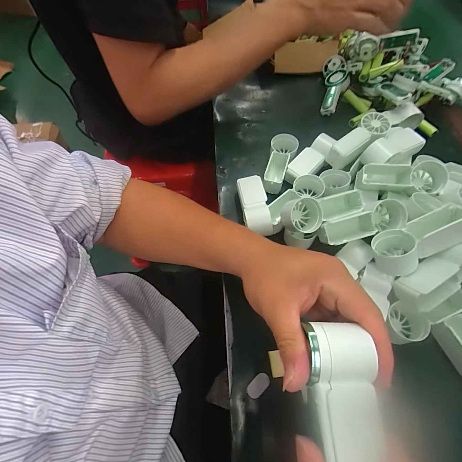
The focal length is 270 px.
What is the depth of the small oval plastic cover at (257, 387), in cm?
27.5
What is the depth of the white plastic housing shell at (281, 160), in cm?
39.9
